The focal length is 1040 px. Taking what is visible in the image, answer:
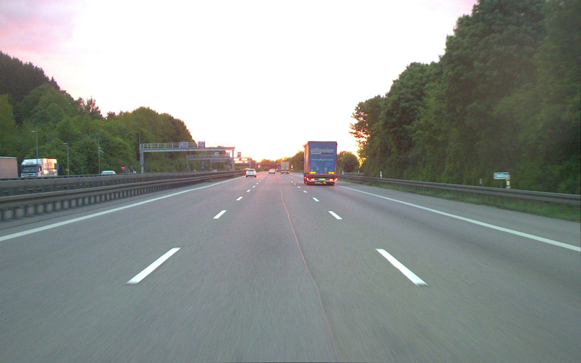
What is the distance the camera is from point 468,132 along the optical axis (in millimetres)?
73009

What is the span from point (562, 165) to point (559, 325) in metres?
41.3

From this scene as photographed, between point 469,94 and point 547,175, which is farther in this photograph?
point 469,94

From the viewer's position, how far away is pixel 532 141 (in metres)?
53.7

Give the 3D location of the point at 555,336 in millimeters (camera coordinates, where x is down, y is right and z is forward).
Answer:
(1492, 2522, 9802)

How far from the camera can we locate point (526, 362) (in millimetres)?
8411

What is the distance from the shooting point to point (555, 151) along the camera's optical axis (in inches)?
2003

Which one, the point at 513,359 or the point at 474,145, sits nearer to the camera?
the point at 513,359

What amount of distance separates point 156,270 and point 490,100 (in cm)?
4893

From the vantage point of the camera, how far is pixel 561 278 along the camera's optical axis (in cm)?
1479

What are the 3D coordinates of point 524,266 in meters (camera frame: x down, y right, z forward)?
(1.41, 3.79, 16.64)

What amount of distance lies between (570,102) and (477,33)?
12.9m

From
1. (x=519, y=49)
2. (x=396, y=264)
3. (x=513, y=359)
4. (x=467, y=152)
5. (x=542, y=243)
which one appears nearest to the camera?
(x=513, y=359)

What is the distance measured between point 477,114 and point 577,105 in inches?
572

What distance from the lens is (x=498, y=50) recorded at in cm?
6167

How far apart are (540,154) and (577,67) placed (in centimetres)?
542

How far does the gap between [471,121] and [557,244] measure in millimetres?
45376

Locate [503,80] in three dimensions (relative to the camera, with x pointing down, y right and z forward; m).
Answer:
(-5.65, 12.60, 60.61)

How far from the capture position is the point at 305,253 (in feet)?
61.1

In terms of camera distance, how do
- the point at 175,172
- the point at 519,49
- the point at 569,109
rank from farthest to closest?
the point at 175,172 > the point at 519,49 > the point at 569,109

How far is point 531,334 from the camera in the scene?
32.2ft

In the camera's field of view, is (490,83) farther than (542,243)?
Yes

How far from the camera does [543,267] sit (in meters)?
16.7
